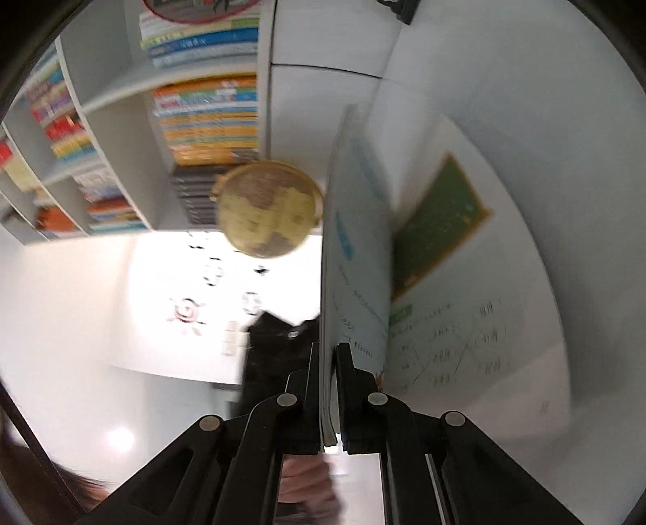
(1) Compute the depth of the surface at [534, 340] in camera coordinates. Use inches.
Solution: 3.5 inches
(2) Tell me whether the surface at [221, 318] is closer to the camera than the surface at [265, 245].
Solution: nope
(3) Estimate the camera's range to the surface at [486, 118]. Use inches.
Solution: 4.4 inches
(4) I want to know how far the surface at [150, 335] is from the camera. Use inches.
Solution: 52.5 inches
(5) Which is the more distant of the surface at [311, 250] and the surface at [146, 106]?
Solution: the surface at [311, 250]
